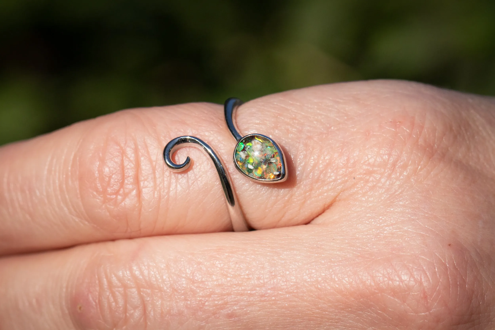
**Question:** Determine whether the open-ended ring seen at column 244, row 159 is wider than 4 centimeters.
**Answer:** no

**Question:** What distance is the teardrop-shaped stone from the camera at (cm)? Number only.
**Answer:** 8.8

